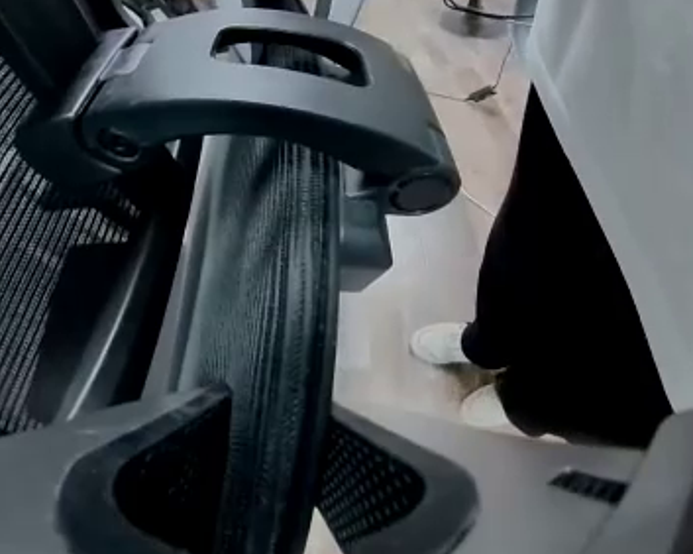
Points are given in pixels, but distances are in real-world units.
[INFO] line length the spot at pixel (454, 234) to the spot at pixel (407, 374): 46.5 centimetres
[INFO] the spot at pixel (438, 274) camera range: 94.6 centimetres
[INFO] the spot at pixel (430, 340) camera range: 84.3 centimetres
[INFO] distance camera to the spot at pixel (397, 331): 89.6 centimetres
